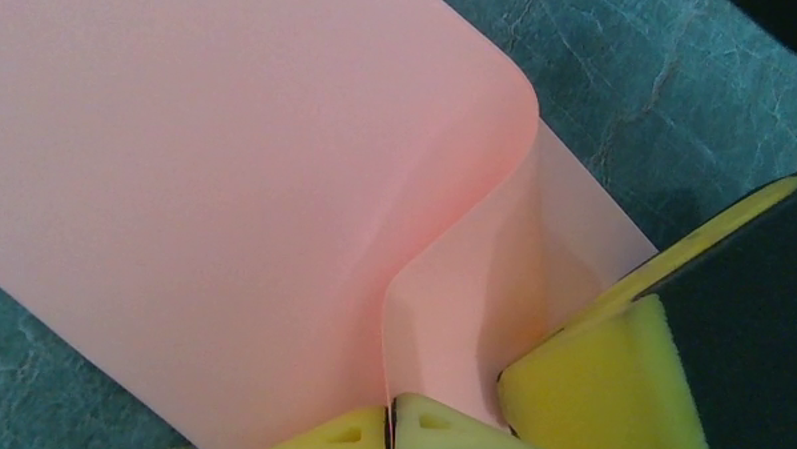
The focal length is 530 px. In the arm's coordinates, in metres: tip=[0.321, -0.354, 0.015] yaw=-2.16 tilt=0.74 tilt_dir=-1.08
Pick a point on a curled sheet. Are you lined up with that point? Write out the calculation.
Curled sheet: pixel (270, 184)
Going straight down, the gripper lands at: (393, 424)
Gap right in the picture ≈ -0.024 m
Gap up in the picture ≈ 0.043 m
Picture right, in the arm's axes = (cos(yaw), sin(yaw)) = (cos(-2.16), sin(-2.16)) = (-0.556, -0.831)
Picture up, in the arm's axes = (-sin(yaw), cos(yaw)) = (0.831, -0.556)
Move = gap right × picture right + gap up × picture up = -0.024 × (-0.556, -0.831) + 0.043 × (0.831, -0.556) = (0.049, -0.004) m
Target = tip + move = (0.321, -0.354) + (0.049, -0.004) = (0.370, -0.358) m
Length of the move = √(0.049² + (-0.004)²) = 0.049 m
Lined up (within 0.02 m)? 0.049 ≥ 0.02, so no
